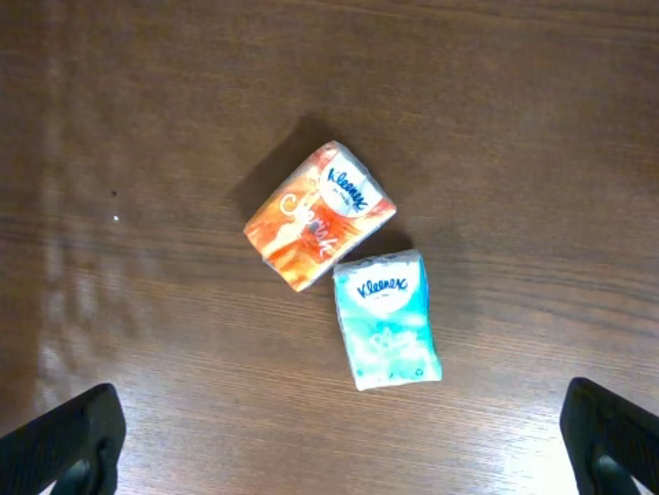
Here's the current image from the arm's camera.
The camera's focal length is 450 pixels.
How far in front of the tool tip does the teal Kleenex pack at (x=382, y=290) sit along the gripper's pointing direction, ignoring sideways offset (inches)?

~5.7 in

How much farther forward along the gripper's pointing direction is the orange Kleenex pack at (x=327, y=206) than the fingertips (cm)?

~16.5 cm

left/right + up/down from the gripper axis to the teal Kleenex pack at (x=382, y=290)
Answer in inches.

Right: 0.8 in / down: 2.3 in

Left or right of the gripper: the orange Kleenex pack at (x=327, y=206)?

Left

